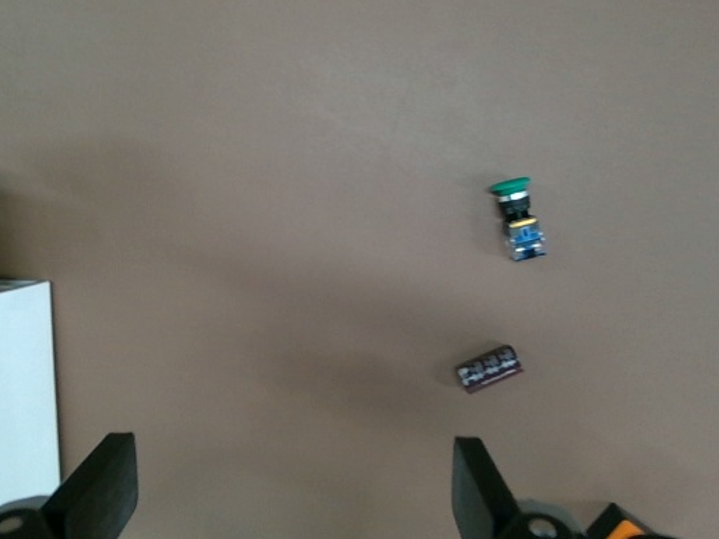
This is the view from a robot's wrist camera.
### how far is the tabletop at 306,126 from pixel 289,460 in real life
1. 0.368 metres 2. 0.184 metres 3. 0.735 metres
1. 0.368 metres

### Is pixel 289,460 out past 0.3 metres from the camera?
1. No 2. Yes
2. Yes

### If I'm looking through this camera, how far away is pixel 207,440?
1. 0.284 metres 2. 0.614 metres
2. 0.614 metres

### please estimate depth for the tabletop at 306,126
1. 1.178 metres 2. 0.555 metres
2. 0.555 metres

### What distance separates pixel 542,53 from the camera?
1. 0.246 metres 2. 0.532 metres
2. 0.532 metres

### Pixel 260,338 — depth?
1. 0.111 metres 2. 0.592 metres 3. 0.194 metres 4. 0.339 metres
2. 0.592 metres

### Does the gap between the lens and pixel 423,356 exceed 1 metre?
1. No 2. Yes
1. No

